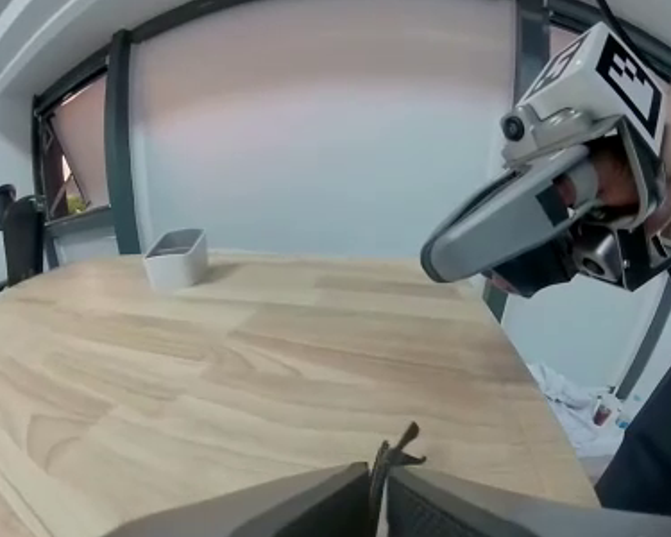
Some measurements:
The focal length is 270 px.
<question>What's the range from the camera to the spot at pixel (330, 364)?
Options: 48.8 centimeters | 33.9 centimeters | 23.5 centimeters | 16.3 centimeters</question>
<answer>23.5 centimeters</answer>
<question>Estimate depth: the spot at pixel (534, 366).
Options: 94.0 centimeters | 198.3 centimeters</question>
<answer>94.0 centimeters</answer>
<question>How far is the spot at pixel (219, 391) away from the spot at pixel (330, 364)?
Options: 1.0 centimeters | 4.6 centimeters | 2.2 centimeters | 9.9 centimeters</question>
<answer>9.9 centimeters</answer>
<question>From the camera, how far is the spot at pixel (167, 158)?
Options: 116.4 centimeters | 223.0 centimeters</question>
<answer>116.4 centimeters</answer>
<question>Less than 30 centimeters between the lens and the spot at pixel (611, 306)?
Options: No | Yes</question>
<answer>No</answer>
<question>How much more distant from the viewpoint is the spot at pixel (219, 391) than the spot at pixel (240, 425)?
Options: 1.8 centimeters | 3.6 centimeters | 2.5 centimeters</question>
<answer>3.6 centimeters</answer>
